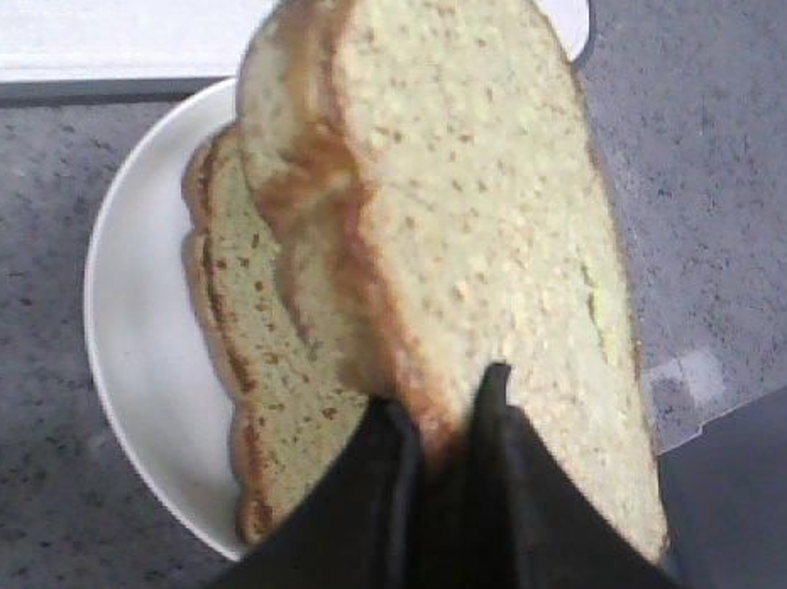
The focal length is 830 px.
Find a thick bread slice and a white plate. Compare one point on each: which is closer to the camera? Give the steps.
Thick bread slice: at (427, 183), depth: about 11.9 cm
White plate: at (168, 405), depth: about 25.7 cm
Depths: 11.9 < 25.7
Closer: thick bread slice
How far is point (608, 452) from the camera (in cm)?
15.5
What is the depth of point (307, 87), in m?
0.108
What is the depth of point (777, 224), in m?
0.461
